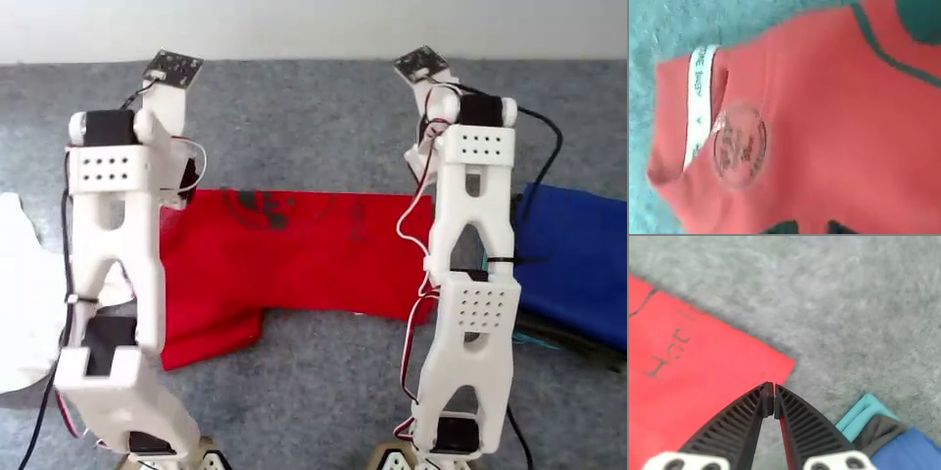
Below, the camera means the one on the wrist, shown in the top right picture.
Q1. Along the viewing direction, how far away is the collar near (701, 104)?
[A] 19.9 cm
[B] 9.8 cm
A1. A

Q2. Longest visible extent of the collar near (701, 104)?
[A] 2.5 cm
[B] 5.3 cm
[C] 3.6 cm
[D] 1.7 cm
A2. B

